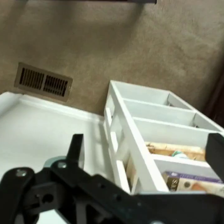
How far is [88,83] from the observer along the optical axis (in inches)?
46.43

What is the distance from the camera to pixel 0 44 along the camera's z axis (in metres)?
1.08

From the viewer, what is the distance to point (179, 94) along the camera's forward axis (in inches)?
49.11

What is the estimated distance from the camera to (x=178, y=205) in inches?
3.53

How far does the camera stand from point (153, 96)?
1.21 meters

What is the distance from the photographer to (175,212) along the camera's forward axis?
86 millimetres

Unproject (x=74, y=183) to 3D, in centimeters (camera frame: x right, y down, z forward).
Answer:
(-1.6, 3.0, 9.6)

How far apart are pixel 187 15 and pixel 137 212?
4.026 ft

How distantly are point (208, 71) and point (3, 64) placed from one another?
3.443ft

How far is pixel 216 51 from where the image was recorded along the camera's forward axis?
47.23 inches

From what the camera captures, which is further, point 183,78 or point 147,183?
point 183,78

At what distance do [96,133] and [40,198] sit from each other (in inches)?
35.44

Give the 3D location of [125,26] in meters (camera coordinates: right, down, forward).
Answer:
(0.062, -0.415, 1.118)

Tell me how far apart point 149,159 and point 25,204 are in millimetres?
381

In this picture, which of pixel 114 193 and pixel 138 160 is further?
pixel 138 160

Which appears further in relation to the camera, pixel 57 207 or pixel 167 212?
pixel 57 207

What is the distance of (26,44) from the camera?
1094 millimetres

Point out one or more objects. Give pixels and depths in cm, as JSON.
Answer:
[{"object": "brown vent", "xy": [43, 82], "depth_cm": 115.6}]
